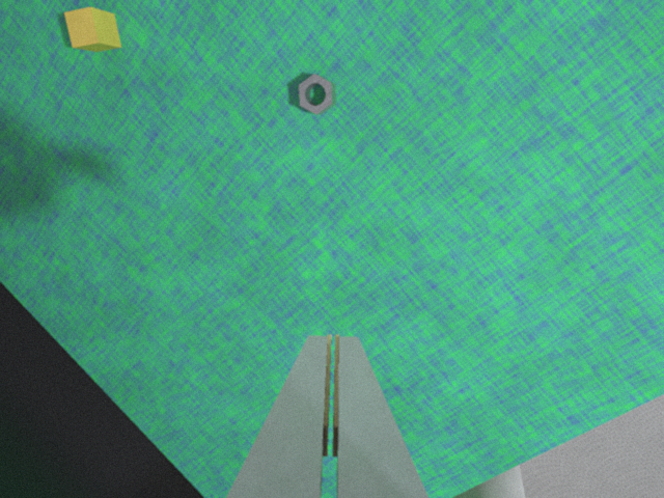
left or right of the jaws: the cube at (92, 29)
I'm going with left.

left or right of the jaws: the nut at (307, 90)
I'm going with left.

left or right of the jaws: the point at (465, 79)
I'm going with right.

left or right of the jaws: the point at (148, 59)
I'm going with left.

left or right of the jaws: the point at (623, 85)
I'm going with right.

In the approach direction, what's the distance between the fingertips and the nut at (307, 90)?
Approx. 10.3 inches.

